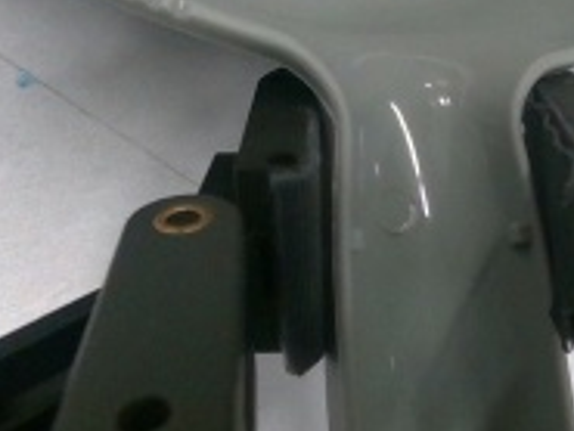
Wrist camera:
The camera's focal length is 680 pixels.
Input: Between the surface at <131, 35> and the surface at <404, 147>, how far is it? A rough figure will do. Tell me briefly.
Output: Roughly 6 cm.
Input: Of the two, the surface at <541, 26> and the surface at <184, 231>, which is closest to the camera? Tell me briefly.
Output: Looks like the surface at <184, 231>.
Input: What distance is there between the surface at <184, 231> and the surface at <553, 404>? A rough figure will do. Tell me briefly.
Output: ~5 cm
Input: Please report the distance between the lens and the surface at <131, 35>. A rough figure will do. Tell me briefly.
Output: The depth is 12 cm.
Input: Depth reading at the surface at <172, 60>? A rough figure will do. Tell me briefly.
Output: Maybe 12 cm.
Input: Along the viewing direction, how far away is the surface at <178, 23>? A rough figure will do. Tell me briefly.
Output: I'd estimate 9 cm.
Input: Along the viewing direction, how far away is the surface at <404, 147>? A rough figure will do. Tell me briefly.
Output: Roughly 9 cm from the viewpoint.
